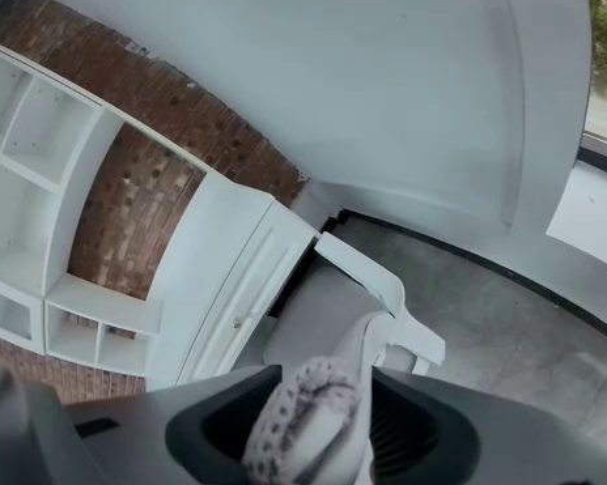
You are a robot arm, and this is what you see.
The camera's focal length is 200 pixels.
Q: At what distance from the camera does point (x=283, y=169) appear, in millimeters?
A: Somewhere near 1098 mm.
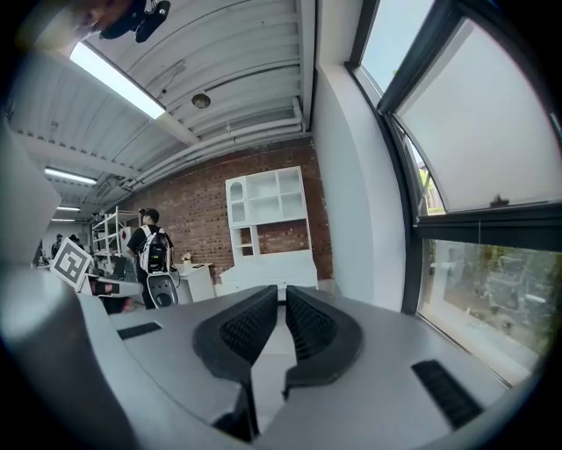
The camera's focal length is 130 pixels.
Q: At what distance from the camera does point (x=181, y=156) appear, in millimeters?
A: Somewhere near 1665 mm.
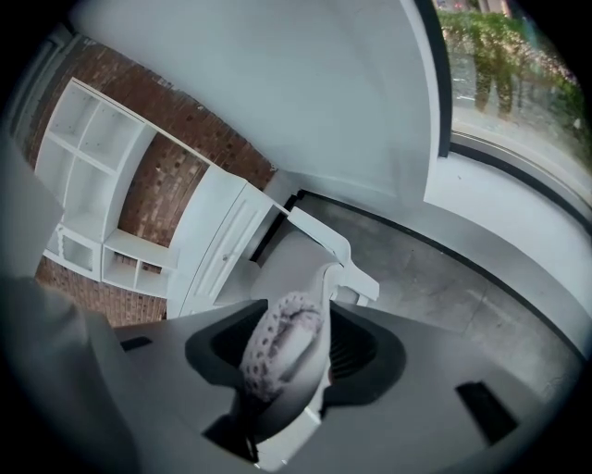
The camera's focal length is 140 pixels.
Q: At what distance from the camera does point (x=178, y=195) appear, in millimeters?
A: Somewhere near 809 mm.
